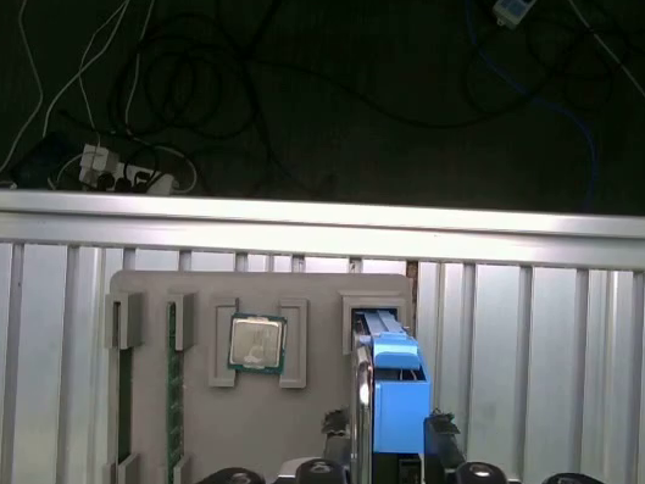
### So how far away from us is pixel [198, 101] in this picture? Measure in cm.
Pixel [198, 101] sits about 118.4 cm away.

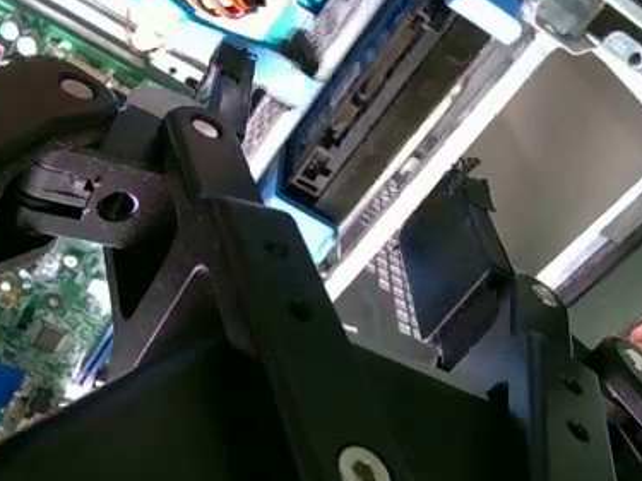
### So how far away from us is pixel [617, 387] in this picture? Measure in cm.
Pixel [617, 387] sits about 11.3 cm away.

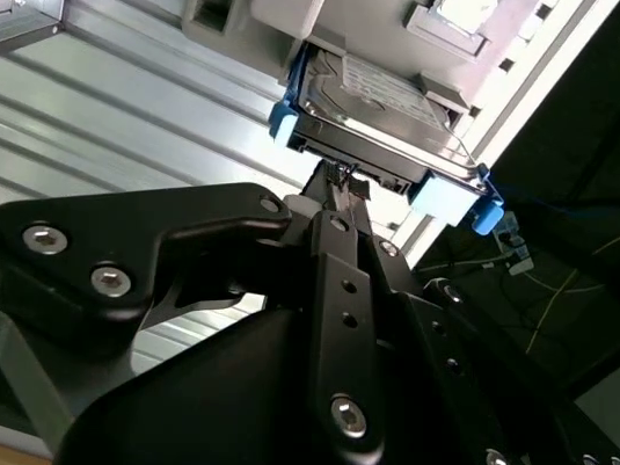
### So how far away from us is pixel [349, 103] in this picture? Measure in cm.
Pixel [349, 103] sits about 22.3 cm away.

